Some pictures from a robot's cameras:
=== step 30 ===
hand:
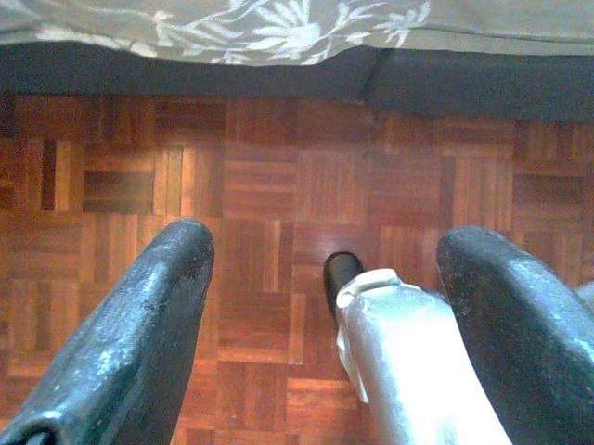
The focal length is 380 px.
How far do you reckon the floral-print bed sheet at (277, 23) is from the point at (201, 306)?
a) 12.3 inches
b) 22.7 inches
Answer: a) 12.3 inches
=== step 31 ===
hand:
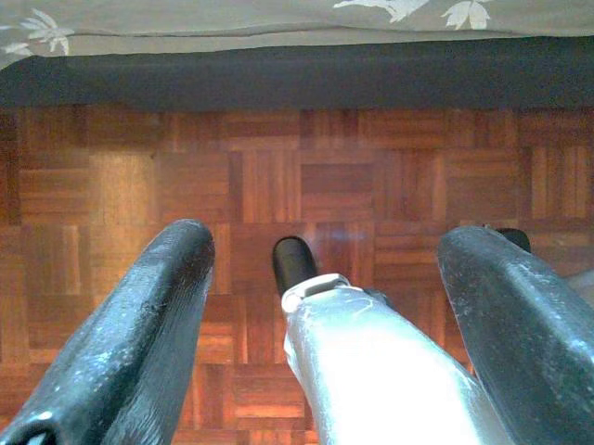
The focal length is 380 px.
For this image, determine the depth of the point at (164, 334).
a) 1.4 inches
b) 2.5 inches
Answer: b) 2.5 inches
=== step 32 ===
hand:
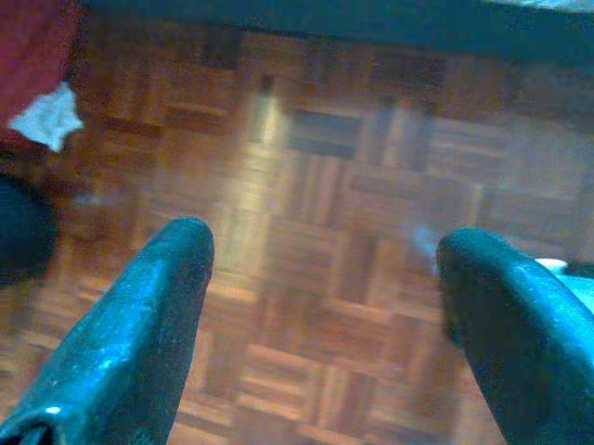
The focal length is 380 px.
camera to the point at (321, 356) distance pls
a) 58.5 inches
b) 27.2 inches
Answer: b) 27.2 inches
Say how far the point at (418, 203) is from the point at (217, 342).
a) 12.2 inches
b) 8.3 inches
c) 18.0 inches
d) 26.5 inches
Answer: c) 18.0 inches
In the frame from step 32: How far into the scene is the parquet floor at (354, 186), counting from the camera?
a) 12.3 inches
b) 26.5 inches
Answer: b) 26.5 inches
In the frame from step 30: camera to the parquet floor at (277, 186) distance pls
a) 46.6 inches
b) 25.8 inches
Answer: b) 25.8 inches
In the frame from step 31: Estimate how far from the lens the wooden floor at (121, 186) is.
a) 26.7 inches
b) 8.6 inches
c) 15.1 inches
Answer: a) 26.7 inches
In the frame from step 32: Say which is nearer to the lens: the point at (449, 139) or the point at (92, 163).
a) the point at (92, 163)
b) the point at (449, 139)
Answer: b) the point at (449, 139)
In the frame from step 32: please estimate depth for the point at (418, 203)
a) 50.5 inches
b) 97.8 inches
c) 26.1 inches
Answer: c) 26.1 inches
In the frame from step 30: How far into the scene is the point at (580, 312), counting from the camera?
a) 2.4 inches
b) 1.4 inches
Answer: a) 2.4 inches
